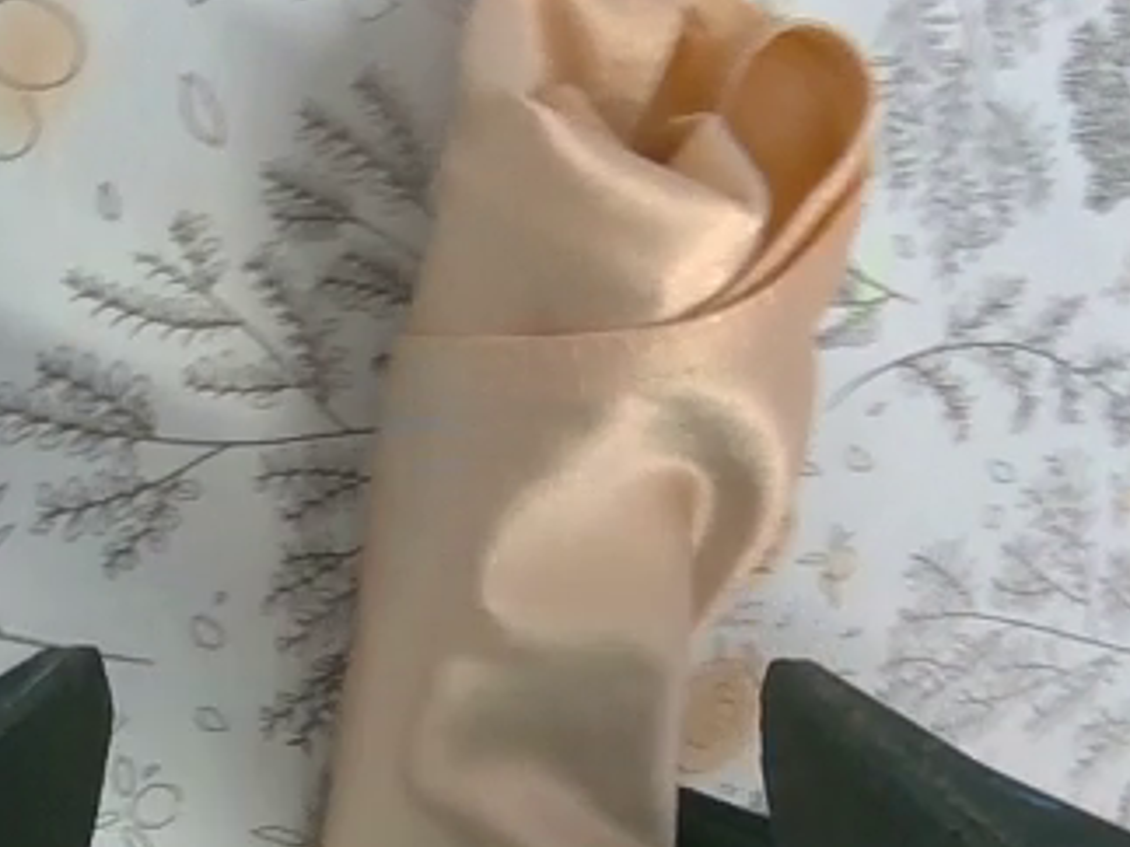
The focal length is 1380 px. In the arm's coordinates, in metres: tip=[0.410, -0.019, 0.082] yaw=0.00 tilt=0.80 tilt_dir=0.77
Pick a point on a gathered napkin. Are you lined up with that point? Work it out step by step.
Gathered napkin: at (652, 176)
Spot straight below the gripper: (165, 515)
Offset right in the picture: about 0.053 m
Offset up in the picture: about 0.048 m
Picture right, in the arm's axes = (cos(yaw), sin(yaw)) = (cos(0.00), sin(0.00)) = (1.000, 0.000)
Picture up, in the arm's axes = (-sin(yaw), cos(yaw)) = (0.000, 1.000)
Move = offset right * picture right + offset up * picture up = 0.053 * (1.000, 0.000) + 0.048 * (0.000, 1.000) = (0.053, 0.048) m
Target = tip + move = (0.410, -0.019) + (0.053, 0.048) = (0.463, 0.029) m
Length of the move = sqrt(0.053^2 + 0.048^2) = 0.072 m
Lined up (within 0.02 m)? 0.072 >= 0.02, so no
